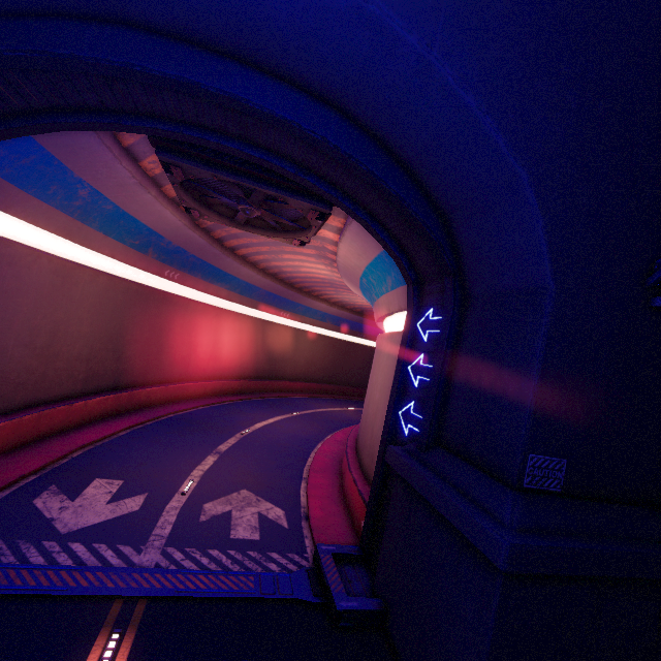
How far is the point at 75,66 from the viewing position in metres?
6.61

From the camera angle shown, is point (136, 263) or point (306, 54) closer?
point (306, 54)

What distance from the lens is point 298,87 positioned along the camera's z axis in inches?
293

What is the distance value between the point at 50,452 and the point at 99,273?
817 centimetres

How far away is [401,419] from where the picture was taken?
10.3 m

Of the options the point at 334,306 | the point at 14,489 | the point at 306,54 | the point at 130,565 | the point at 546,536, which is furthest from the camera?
the point at 334,306

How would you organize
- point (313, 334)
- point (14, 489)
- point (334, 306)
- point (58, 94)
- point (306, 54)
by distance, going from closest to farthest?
point (306, 54), point (58, 94), point (14, 489), point (334, 306), point (313, 334)

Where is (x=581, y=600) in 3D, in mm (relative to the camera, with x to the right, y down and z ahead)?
(4456, 4785, 5855)

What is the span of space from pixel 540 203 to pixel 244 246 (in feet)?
62.9

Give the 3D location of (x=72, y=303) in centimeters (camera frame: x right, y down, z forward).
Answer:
(-1159, -123, 1487)

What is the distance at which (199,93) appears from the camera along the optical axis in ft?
23.6

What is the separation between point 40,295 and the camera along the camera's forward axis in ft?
42.8

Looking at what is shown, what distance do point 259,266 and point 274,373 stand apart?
47.8ft

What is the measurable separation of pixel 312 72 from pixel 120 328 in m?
17.1

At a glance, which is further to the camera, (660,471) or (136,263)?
(136,263)

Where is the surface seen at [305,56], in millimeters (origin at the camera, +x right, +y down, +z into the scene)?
(-506, -5480, 6605)

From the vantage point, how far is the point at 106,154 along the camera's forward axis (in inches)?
412

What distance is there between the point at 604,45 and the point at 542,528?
29.9ft

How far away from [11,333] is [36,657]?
10.6m

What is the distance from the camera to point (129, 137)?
1055 centimetres

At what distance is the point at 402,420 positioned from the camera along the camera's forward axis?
10.2m

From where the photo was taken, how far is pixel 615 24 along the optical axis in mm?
6492

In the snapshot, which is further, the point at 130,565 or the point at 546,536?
the point at 130,565
